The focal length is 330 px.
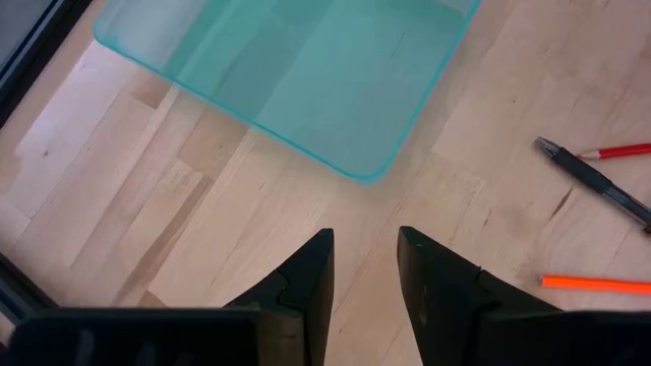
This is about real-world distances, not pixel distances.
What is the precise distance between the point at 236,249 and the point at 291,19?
0.690ft

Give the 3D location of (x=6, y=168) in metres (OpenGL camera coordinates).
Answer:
(-0.322, 0.018, -0.326)

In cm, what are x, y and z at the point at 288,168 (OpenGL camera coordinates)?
(-3.3, 1.5, -27.4)

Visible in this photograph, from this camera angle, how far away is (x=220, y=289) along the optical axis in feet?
0.868

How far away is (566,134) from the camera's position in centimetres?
24.0

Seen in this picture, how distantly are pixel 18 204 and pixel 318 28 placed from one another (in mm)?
332

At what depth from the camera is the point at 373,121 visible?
0.880 feet

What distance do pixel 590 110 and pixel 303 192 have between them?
22.4 centimetres

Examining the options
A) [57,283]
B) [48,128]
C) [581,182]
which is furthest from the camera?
[48,128]

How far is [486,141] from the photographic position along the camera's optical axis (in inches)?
9.83

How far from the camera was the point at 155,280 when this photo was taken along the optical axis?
27.6 cm

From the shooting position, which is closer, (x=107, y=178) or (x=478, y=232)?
(x=478, y=232)

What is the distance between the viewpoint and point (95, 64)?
33.1 centimetres

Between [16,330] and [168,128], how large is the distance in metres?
0.297

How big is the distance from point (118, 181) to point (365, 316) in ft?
0.819

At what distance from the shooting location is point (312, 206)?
10.40 inches

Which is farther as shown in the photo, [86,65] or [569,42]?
[86,65]

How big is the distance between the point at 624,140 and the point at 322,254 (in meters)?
0.265

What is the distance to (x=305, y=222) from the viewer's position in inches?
10.35

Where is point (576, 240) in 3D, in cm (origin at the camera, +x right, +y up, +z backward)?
(17.2, -3.8, -22.6)

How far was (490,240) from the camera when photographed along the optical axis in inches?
9.28

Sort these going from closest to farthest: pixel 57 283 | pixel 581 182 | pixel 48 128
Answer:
pixel 581 182, pixel 57 283, pixel 48 128

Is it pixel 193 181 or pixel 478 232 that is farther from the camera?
pixel 193 181
